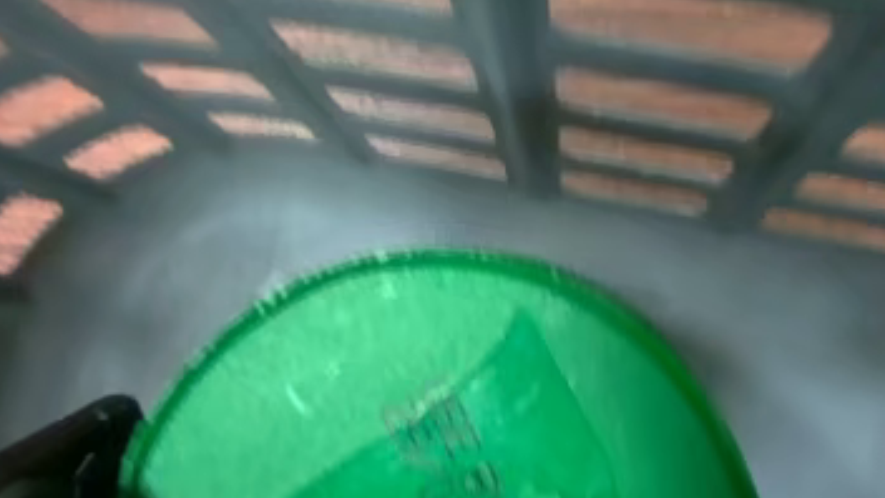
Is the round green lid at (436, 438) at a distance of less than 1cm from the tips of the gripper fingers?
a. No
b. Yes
a. No
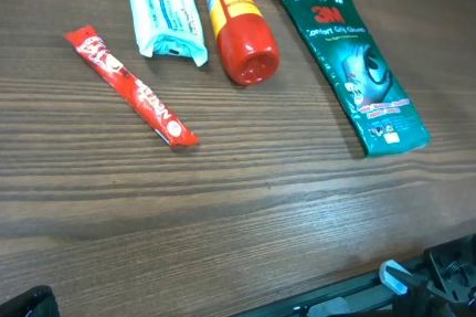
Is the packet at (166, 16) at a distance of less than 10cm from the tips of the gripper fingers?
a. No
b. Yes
a. No
